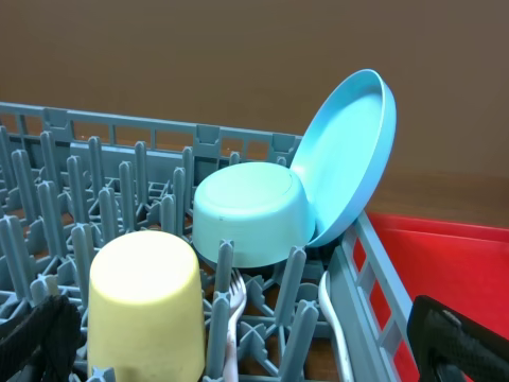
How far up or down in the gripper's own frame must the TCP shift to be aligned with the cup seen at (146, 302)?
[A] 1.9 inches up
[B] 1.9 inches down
B

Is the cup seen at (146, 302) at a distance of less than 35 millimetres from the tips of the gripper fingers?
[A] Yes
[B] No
B

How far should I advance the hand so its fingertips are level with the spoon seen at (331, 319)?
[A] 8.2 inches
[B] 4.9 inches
B

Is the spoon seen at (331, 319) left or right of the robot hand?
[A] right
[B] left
A

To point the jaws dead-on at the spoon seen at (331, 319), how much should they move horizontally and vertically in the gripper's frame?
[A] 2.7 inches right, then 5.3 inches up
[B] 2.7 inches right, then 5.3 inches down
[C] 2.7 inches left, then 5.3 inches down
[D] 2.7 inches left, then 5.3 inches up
B

